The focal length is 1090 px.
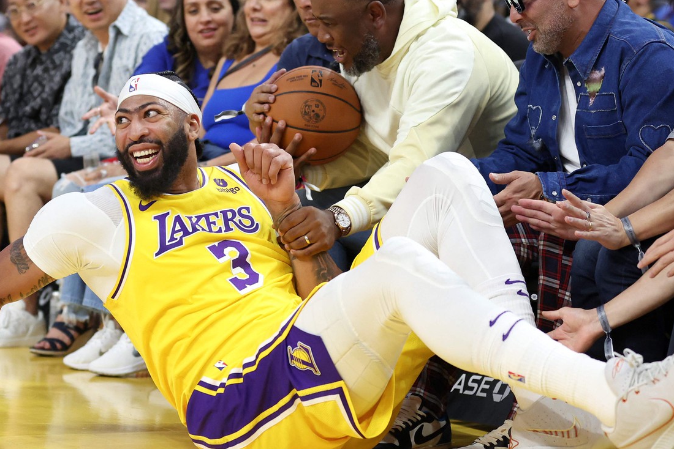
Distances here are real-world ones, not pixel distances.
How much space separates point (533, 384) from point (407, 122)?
1534 millimetres

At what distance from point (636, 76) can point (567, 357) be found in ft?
4.20

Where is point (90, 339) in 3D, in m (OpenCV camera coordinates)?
(-1.18, 0.55, 5.19)

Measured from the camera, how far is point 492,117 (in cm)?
416

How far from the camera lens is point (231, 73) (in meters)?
5.20

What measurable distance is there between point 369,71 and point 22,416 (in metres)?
1.79

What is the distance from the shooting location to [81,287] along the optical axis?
5.21 m

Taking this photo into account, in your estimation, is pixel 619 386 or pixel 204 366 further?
pixel 204 366

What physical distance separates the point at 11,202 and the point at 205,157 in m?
1.25

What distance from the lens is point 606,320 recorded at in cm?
293

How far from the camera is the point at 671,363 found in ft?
7.88

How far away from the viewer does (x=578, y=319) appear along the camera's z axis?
9.77ft

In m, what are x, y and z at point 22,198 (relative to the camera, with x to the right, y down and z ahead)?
(-1.62, -0.13, 5.56)

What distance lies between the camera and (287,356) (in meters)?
2.92

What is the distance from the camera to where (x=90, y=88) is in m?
5.94

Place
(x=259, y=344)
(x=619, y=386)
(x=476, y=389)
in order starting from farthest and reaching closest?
(x=476, y=389), (x=259, y=344), (x=619, y=386)

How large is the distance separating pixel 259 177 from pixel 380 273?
2.61 ft

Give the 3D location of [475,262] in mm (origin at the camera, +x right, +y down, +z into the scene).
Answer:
(360, 100, 2844)

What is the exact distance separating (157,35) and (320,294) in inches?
134

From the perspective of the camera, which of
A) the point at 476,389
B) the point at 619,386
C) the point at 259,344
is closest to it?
the point at 619,386

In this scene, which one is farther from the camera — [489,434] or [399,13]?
[399,13]

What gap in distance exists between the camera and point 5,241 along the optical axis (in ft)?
19.6

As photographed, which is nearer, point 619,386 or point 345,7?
point 619,386
